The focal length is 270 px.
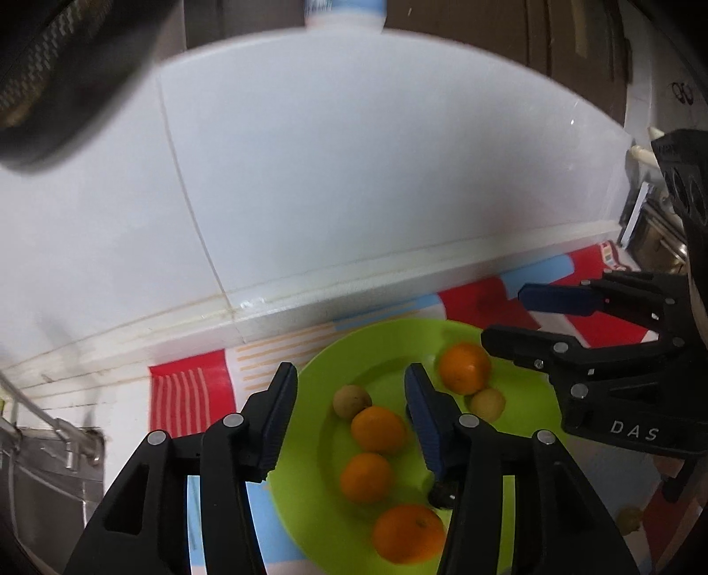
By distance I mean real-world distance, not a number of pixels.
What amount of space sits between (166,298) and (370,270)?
179mm

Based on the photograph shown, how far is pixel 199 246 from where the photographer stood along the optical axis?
17.3cm

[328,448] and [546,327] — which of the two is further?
[546,327]

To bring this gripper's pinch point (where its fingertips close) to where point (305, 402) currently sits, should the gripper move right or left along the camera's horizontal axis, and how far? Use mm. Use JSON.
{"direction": "left", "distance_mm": 32}

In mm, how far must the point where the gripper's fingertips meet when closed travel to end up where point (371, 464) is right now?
63

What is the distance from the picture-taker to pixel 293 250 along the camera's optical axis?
0.663 feet

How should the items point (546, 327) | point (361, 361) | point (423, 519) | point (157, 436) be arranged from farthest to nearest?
1. point (546, 327)
2. point (361, 361)
3. point (423, 519)
4. point (157, 436)

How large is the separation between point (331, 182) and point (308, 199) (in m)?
0.020

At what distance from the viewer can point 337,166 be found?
168mm

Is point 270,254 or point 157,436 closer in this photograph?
point 157,436

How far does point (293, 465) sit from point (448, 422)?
0.120m

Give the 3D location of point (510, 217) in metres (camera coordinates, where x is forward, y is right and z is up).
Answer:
(0.248, 0.173, 0.089)

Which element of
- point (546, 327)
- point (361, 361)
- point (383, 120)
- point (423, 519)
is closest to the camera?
point (423, 519)

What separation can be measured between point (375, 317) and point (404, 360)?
0.049 m

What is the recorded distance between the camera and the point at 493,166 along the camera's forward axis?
20.0cm

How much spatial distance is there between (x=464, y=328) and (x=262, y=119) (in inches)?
8.69

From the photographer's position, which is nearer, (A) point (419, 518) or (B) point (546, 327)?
(A) point (419, 518)

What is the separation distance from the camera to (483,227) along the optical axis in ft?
0.805

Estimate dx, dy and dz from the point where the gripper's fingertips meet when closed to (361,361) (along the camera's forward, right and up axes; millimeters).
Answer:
(80, 8, -14)

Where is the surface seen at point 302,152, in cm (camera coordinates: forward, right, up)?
(15.4, -3.1, 9.4)

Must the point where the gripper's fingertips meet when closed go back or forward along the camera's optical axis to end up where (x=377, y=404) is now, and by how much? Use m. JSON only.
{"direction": "forward", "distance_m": 0.061}

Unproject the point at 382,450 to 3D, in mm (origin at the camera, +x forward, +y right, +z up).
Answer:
(151, 20, -94)

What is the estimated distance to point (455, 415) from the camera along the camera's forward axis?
8.1 cm

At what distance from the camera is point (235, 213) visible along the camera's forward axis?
0.167 m

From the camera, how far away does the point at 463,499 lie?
0.158ft

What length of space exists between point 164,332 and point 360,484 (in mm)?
200

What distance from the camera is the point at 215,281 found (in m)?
0.197
